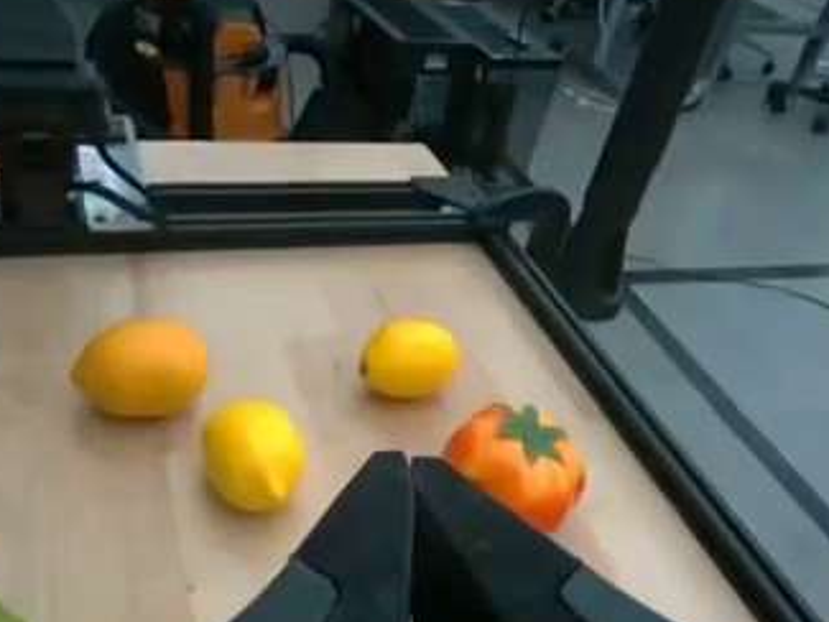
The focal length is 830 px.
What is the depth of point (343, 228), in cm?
69.3
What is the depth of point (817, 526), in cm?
174.5
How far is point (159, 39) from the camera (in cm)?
210.0
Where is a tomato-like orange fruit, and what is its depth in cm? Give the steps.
Location: (516, 465)
Edge pixels: (471, 418), (578, 501)
Size in pixels = √((578 - 471)² + (501 - 418)²) = 135 px
True size ≈ 7.2 cm
Depth = focal length × true size / size in pixels = 830 × 7.2 / 135 = 44.3 cm
